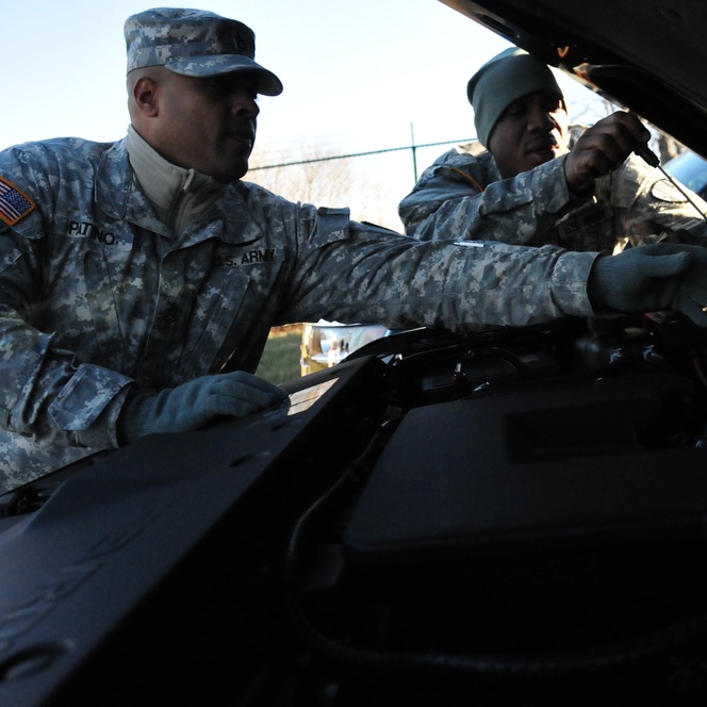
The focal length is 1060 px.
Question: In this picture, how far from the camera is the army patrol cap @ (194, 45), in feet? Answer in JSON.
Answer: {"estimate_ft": 5.1}

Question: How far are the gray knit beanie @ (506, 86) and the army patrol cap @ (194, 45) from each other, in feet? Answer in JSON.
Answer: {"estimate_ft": 2.5}

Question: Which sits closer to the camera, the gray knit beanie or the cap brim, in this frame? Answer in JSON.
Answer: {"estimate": "cap brim"}

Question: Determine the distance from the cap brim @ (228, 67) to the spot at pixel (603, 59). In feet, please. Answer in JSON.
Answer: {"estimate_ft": 1.8}

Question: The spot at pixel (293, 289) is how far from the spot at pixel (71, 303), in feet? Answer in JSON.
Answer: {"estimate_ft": 1.1}

